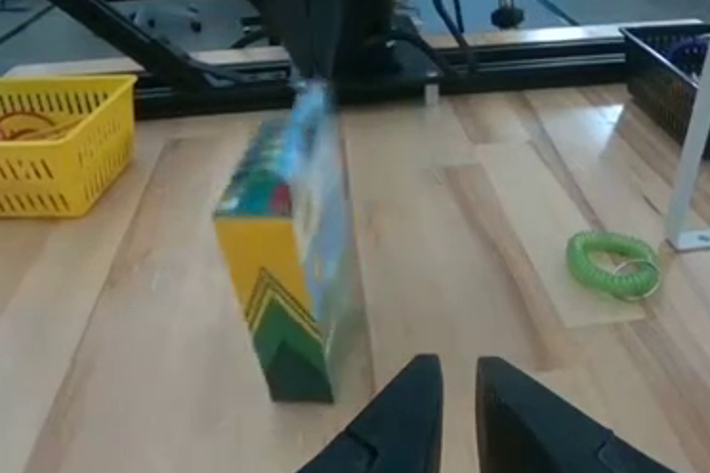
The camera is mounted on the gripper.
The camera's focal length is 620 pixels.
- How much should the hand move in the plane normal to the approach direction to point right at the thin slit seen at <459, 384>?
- In the tool frame, pointing the fingers straight at the thin slit seen at <459, 384> calls for a shift of 11 millimetres right and 83 millimetres down.
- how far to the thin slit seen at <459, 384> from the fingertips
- Around 161 millimetres to the thin slit seen at <459, 384>.
